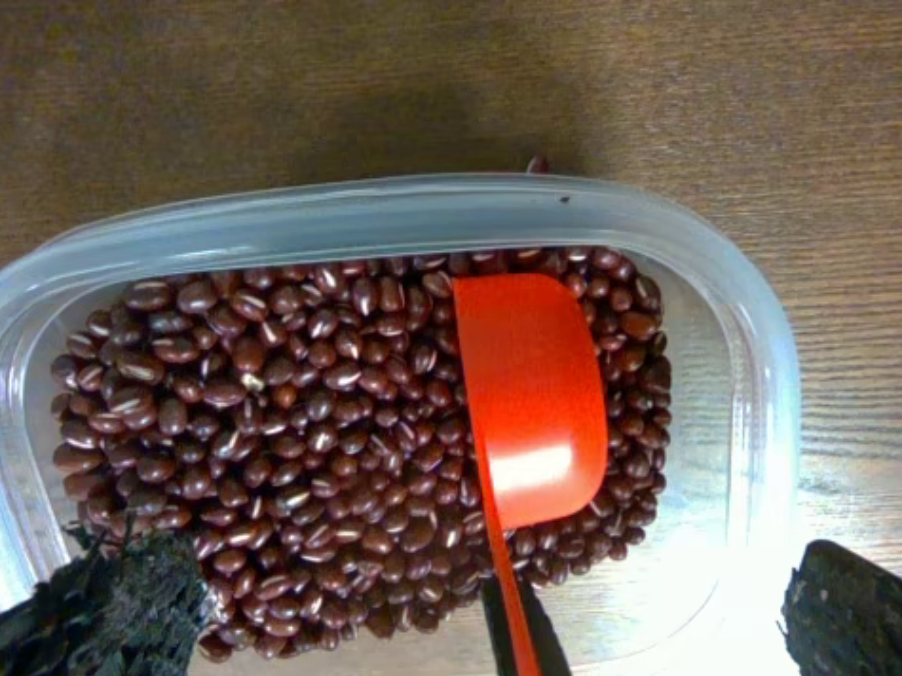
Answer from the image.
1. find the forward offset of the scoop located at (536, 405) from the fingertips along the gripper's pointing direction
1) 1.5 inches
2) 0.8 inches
1
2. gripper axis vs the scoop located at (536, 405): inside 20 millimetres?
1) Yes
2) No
1
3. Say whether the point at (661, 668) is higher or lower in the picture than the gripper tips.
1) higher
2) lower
2
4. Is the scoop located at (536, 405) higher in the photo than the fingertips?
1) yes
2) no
1
